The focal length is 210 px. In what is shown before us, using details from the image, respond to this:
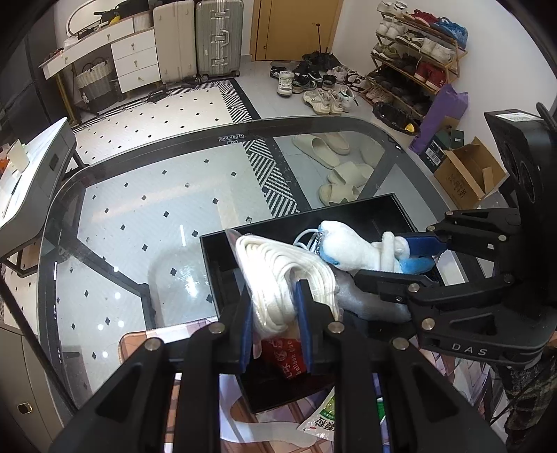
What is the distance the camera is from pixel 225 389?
141 mm

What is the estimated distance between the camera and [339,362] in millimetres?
61

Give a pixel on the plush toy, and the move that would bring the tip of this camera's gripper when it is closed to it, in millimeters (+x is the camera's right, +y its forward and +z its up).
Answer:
(352, 247), offset (48, 1, 24)

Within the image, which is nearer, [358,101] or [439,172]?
[439,172]

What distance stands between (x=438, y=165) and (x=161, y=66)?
1.991 m

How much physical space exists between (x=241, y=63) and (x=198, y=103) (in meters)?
0.914

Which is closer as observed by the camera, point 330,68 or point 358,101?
point 358,101

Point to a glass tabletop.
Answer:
(146,216)

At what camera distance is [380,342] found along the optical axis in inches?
2.74

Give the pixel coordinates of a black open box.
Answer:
(379, 209)

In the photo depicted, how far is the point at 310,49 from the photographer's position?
1.606 meters

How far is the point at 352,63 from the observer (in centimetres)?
152.3

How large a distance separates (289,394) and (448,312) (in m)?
0.097

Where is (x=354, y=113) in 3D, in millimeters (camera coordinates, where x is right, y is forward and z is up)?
(528, 1227, 808)

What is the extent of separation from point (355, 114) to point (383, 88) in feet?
1.227

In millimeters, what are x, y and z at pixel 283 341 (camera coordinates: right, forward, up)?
(4, 123, -69)

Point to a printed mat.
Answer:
(139,343)

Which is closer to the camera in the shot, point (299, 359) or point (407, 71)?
point (299, 359)

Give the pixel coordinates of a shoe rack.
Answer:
(414, 59)

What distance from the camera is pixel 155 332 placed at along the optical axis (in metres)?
0.157

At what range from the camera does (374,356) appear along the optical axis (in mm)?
63

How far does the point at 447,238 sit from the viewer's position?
0.120m
